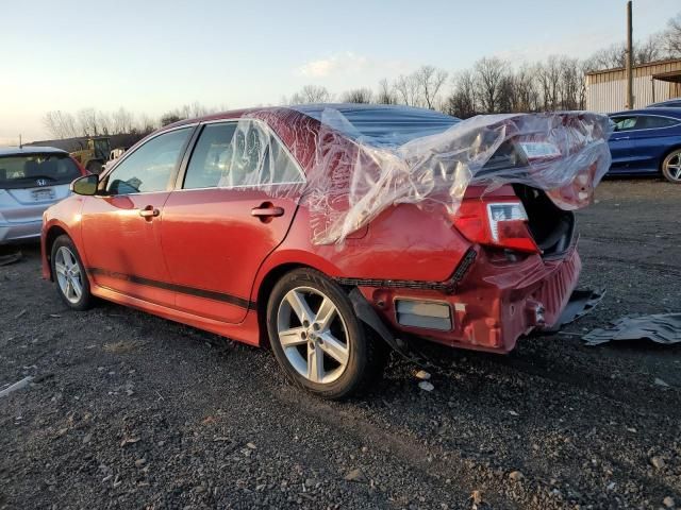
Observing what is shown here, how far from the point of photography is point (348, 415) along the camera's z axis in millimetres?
2953

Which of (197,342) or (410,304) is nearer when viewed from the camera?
(410,304)

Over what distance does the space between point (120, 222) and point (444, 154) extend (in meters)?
2.76

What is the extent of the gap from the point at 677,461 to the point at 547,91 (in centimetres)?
8296

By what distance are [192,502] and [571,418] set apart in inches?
71.3

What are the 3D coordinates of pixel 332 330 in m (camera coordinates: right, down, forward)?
(-0.04, 0.41, 3.05)

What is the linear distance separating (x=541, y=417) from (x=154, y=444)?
6.26 ft

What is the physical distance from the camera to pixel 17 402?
334cm

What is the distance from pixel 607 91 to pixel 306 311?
37.8 meters

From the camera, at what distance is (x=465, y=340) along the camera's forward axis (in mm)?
2594

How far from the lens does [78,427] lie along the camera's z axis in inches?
117

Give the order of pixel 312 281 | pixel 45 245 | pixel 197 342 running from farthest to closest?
pixel 45 245
pixel 197 342
pixel 312 281

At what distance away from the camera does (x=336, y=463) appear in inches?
100

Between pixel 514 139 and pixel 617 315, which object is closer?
pixel 514 139

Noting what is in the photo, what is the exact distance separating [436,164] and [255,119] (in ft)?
4.40

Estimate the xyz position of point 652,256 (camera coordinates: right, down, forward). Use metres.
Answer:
(3.14, 0.02, 5.70)

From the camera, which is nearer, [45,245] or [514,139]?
[514,139]

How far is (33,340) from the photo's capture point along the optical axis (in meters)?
4.44

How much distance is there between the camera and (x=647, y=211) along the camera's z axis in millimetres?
8352

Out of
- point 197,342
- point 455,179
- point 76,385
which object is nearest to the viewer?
point 455,179

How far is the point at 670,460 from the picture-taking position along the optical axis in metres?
2.38

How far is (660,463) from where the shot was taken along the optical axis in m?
2.37

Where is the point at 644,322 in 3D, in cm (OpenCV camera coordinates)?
(202, 45, 377)
